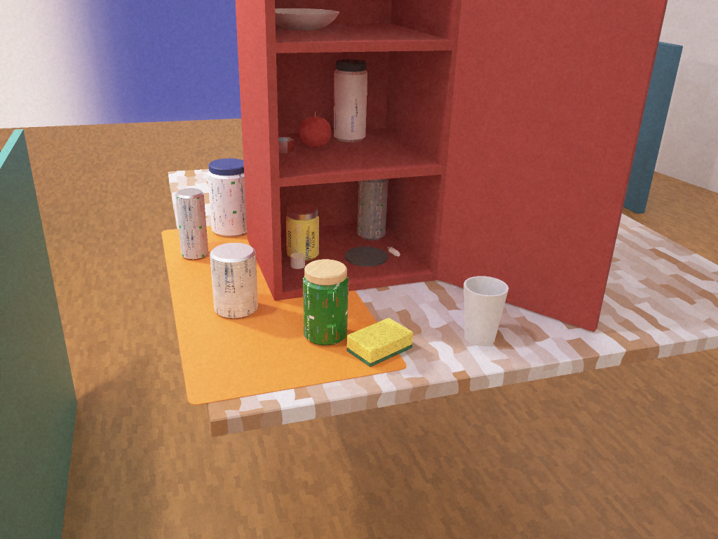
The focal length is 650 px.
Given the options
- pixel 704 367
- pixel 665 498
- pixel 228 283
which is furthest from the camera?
pixel 704 367

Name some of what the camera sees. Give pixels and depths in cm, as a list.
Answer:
- nut (286, 144): 118.2 cm

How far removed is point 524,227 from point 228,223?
626mm

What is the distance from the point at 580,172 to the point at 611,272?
368mm

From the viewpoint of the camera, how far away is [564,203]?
1.033 metres

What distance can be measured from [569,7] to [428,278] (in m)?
0.522

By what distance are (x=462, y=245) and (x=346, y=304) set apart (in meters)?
0.283

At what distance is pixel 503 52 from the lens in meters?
1.012

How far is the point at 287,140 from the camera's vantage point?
3.908 feet

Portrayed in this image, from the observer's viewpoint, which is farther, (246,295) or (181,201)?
(181,201)

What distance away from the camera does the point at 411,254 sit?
130.9 cm

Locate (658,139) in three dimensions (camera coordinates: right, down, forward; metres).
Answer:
(1.621, -0.703, 3.526)

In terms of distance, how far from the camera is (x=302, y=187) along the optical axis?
4.525ft

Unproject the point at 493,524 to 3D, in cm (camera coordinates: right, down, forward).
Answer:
(34.0, 64.1, 164.1)

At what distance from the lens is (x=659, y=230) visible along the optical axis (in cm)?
348.4

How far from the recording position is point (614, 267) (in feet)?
4.328

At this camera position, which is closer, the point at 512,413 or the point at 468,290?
the point at 468,290

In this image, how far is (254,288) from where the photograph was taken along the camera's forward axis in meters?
1.085
